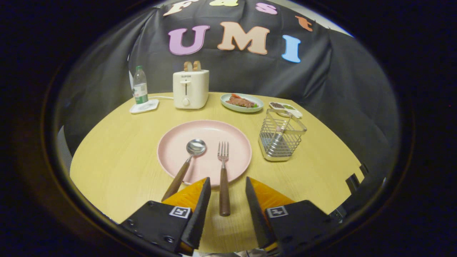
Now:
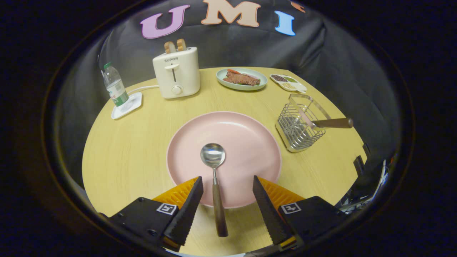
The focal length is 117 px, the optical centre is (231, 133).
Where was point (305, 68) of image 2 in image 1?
[310, 98]
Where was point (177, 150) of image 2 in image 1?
[171, 140]
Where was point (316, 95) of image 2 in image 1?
[311, 122]
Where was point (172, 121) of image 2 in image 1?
[175, 123]
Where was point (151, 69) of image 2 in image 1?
[171, 82]
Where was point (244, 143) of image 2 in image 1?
[224, 145]
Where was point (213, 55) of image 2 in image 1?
[224, 81]
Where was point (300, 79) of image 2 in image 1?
[299, 108]
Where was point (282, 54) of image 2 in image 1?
[286, 83]
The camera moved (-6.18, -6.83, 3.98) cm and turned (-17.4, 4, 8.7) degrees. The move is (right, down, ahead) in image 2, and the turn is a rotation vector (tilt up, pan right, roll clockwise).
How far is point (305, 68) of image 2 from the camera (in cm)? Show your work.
Match in image 1: (310, 98)
Lens distortion: too large to triangulate
Depth ≈ 70.6 cm
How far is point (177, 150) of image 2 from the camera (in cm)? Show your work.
Match in image 1: (171, 140)
Lens distortion: too large to triangulate
Depth ≈ 19.8 cm
